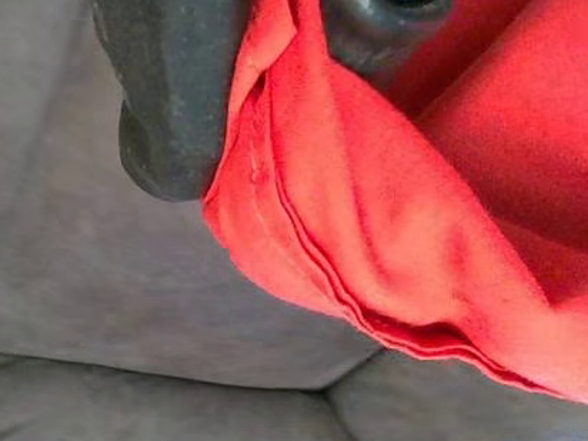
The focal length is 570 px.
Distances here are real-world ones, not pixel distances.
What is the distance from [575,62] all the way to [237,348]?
1.938 feet

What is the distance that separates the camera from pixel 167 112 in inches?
2.34

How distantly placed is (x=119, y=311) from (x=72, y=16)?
30.1 cm

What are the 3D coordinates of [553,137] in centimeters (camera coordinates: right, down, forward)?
(3.7, -1.2, 8.4)

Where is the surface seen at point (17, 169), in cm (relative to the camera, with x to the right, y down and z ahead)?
(-21.2, -4.0, 41.4)

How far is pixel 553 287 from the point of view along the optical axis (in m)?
0.068

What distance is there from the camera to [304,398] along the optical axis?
0.781 m

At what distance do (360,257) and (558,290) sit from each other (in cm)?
2.3

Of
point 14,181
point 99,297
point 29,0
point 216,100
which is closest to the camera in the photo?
point 216,100

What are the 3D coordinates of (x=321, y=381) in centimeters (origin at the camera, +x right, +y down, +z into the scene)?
(3.7, 22.1, 78.2)

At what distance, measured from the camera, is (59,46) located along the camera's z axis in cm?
36.1

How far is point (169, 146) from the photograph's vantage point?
6.4 cm

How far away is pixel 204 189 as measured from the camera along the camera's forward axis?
6.8cm

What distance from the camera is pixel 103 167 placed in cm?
42.1

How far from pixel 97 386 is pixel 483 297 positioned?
0.635 m

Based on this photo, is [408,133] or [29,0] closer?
[408,133]

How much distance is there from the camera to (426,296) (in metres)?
0.068

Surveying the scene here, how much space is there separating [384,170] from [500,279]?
17 millimetres

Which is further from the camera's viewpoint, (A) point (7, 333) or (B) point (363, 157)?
(A) point (7, 333)

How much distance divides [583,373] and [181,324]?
54.1cm

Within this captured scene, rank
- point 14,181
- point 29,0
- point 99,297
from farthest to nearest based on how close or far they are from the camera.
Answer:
point 99,297
point 14,181
point 29,0

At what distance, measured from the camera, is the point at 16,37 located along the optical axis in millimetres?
345
